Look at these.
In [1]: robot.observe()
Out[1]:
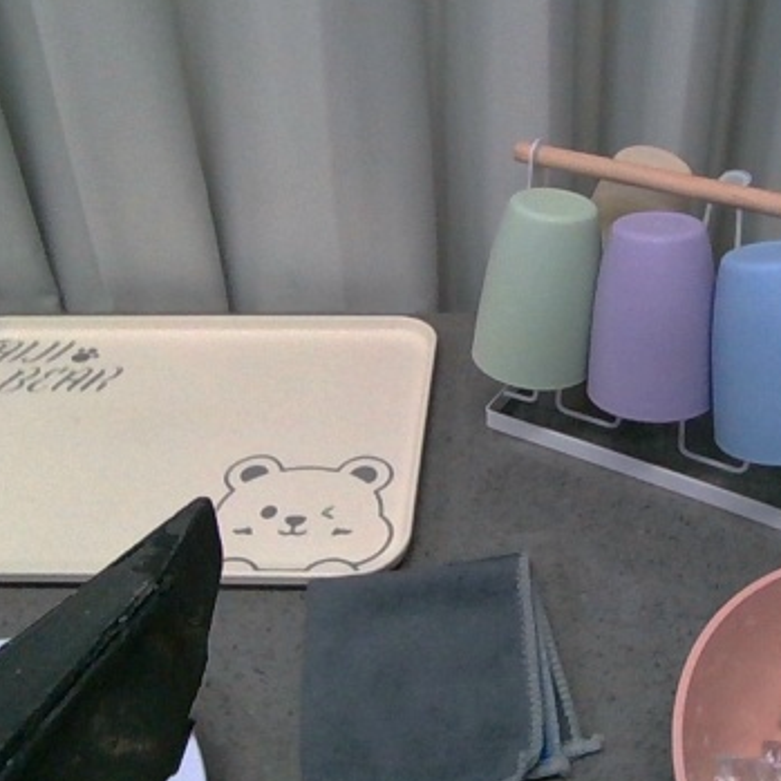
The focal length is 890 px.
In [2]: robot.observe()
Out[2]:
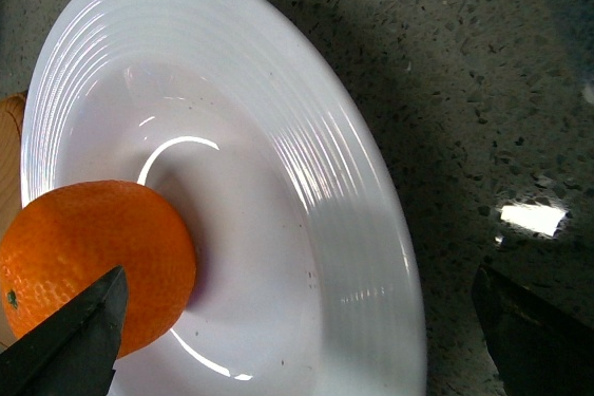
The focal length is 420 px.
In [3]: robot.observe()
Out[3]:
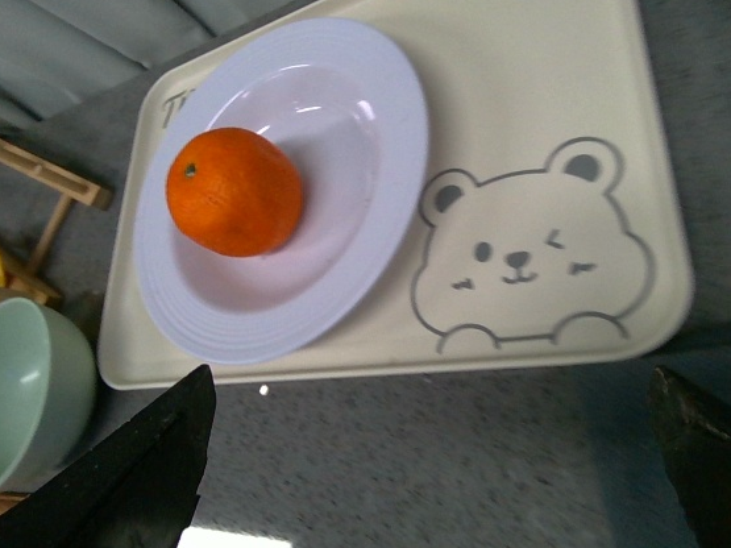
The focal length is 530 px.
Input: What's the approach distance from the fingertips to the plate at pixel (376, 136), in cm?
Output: 22.3 centimeters.
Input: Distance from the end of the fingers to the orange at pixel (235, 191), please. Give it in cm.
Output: 21.4 centimeters.
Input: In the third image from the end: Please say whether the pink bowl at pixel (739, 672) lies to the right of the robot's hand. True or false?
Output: True.
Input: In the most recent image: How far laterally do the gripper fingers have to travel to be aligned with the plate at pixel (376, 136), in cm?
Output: Left 0.9 centimeters.
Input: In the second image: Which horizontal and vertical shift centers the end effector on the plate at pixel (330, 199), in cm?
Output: Right 1.1 centimeters, up 1.4 centimeters.
